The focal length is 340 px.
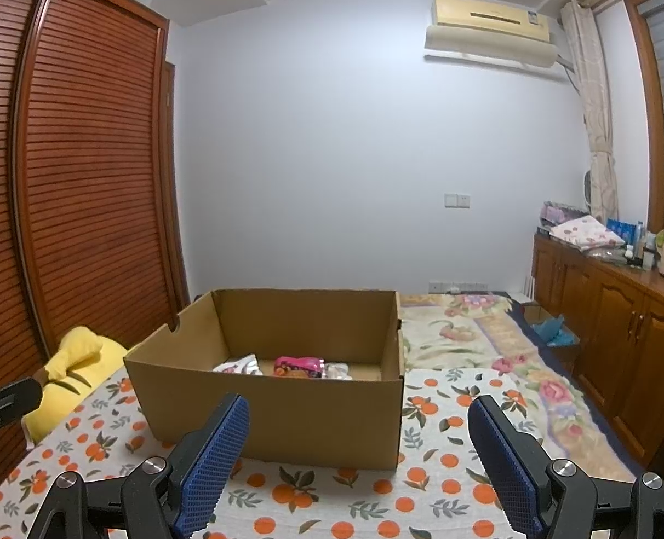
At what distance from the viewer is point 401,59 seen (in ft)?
6.165

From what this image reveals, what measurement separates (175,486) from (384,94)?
7.444 feet

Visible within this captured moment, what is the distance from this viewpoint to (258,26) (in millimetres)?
1911

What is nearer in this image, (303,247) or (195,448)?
(195,448)

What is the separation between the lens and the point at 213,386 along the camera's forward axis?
0.986ft

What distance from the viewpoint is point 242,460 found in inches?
12.94

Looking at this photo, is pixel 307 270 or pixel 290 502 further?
pixel 307 270

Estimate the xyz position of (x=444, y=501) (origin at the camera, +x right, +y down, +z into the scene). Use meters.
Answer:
(0.106, 0.223, 0.256)

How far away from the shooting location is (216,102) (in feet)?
6.857

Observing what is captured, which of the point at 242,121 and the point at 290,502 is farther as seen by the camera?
the point at 242,121

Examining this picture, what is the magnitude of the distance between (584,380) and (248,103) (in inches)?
105.07

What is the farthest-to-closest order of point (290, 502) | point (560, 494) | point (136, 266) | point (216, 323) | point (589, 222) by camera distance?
point (589, 222) → point (136, 266) → point (216, 323) → point (290, 502) → point (560, 494)

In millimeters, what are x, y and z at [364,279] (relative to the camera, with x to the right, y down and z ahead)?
(218, 66, 2299)

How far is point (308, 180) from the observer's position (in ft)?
7.114

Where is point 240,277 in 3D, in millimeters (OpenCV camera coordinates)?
(-670, 47, 2405)

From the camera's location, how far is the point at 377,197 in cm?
214.6

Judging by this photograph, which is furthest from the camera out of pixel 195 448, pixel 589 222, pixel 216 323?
pixel 589 222

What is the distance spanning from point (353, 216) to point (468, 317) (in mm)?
1114

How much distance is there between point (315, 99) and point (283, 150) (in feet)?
1.326

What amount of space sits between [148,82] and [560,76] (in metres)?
2.515

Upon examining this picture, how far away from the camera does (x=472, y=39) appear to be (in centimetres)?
161.6

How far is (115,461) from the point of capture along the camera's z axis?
0.306 meters

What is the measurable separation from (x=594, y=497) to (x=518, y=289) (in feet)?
8.142
